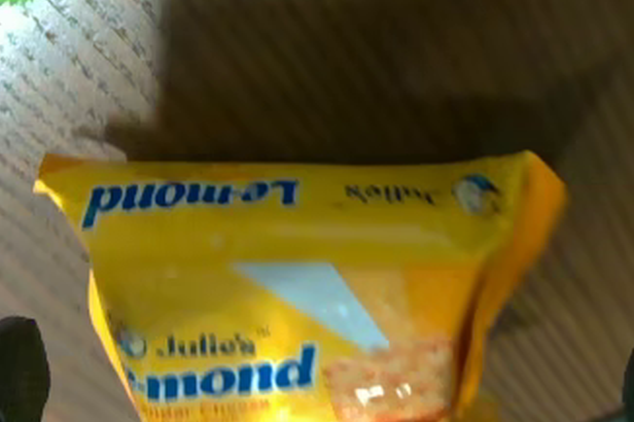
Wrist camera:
[request] Distance between end-effector fingertips and the yellow packet located at (302, 284)?
[reply] 0.014 meters
